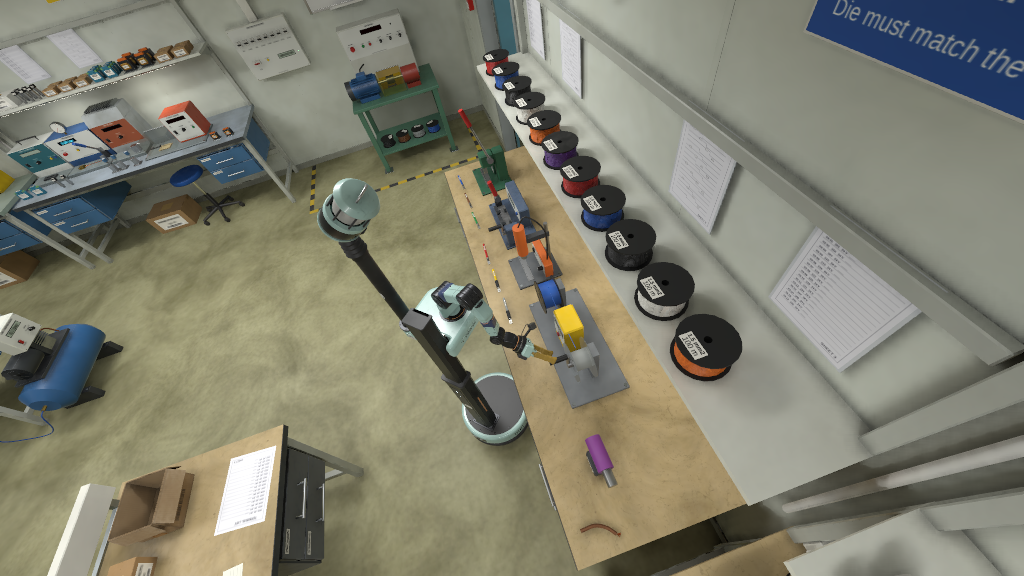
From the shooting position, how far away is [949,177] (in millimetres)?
539

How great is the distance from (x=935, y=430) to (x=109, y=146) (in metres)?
5.89

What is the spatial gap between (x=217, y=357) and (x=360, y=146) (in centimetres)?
290.0

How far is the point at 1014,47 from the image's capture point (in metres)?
0.44

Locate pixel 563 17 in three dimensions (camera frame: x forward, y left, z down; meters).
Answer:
(1.523, -0.211, -1.110)

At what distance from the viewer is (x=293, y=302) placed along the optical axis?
3348mm

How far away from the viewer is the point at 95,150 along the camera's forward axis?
3.68 metres

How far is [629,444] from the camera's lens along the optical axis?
1.43 metres

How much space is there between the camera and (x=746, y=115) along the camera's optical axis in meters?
0.85

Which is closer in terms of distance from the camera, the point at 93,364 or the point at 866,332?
the point at 866,332

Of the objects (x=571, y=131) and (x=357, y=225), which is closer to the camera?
(x=357, y=225)

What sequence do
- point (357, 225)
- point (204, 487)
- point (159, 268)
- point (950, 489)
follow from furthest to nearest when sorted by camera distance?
point (159, 268), point (204, 487), point (357, 225), point (950, 489)

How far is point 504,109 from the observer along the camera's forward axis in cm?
186.8

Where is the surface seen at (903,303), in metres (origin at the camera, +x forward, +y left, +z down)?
(0.645, -0.681, 0.027)

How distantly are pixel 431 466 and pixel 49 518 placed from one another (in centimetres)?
269.6

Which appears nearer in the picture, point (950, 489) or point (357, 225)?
point (950, 489)

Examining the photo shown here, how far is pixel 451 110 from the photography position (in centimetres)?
470.6

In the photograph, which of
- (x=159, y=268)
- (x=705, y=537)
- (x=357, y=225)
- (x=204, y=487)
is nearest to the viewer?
(x=357, y=225)

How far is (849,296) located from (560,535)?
73.69 inches

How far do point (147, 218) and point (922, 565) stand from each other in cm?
612.2

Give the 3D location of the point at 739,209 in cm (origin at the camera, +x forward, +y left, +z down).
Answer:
(97.2, -59.6, -20.6)

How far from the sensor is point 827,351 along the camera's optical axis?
83.7 centimetres

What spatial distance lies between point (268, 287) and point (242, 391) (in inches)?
41.41
